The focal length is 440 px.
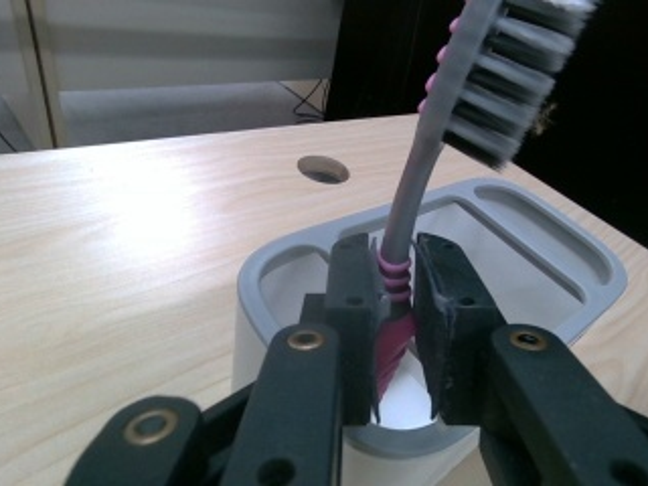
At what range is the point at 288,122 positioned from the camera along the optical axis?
76.18 inches

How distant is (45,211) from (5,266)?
0.051 metres

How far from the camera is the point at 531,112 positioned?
79 mm

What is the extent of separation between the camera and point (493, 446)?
0.230 feet

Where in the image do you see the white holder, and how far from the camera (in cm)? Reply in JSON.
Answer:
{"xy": [529, 244], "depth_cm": 17.0}

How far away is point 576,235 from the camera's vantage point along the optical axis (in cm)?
18.6

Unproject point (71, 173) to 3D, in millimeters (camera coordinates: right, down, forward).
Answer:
(-181, -50, 326)

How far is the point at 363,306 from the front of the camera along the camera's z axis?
0.077 m

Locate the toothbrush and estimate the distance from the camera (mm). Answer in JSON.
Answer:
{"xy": [397, 268], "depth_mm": 101}

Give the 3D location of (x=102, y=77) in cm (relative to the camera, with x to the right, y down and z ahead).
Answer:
(-63.8, -47.6, 130.2)

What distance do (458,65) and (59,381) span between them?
0.216 meters

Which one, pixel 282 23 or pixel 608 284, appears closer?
pixel 608 284

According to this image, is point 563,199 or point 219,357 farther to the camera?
point 563,199

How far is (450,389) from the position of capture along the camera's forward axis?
7.8 centimetres

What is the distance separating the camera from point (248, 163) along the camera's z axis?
1.278 ft

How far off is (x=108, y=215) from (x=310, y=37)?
1.561m

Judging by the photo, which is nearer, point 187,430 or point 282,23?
point 187,430

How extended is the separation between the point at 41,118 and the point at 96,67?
207mm

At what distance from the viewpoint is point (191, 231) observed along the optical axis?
305 millimetres
